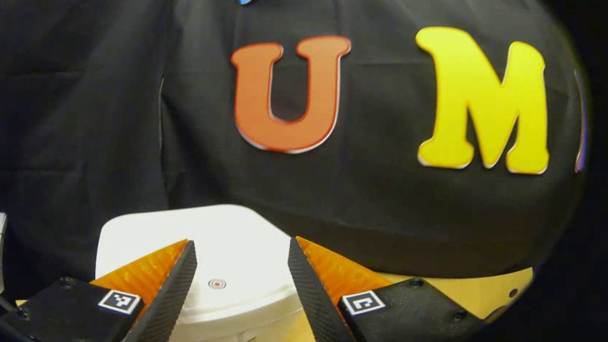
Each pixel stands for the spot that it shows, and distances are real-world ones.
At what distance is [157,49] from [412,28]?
70.9cm

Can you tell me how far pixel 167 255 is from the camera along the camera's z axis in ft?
0.371

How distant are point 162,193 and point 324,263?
682mm

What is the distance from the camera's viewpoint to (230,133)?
0.553 metres

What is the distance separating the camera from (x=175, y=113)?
0.573 m

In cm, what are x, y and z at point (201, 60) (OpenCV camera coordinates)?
(-27.0, -34.6, 52.4)

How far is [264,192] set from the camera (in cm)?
56.1

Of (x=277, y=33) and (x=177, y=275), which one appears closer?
(x=177, y=275)

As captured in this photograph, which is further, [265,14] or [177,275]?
[265,14]

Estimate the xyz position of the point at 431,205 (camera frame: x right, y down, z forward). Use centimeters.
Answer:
(25.6, 8.2, 40.7)

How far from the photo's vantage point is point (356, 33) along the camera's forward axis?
41.1 cm

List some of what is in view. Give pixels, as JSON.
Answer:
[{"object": "white desktop bin", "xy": [222, 331]}]

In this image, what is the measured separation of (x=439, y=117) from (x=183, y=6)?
81.1cm

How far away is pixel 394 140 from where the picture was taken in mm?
420

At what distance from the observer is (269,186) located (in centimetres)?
55.3

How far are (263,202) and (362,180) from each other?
253 millimetres

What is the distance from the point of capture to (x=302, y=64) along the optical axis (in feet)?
1.557

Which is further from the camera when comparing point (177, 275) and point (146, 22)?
point (146, 22)
